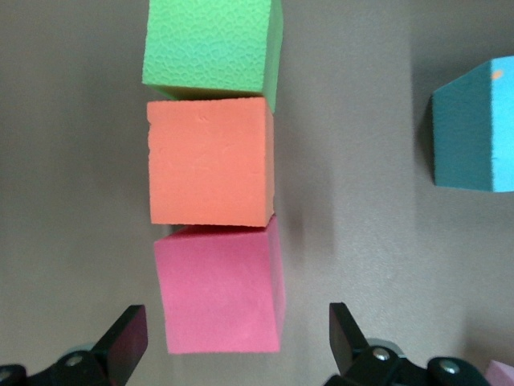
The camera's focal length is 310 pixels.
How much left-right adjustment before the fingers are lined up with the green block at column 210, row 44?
left 12 mm
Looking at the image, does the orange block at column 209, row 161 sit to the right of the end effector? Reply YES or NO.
NO
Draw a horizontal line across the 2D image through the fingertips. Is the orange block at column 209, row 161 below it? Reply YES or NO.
NO
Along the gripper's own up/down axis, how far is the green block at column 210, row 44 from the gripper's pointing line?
up 132 mm
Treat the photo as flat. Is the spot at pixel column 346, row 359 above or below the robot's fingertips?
below
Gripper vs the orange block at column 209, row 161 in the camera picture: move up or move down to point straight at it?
up
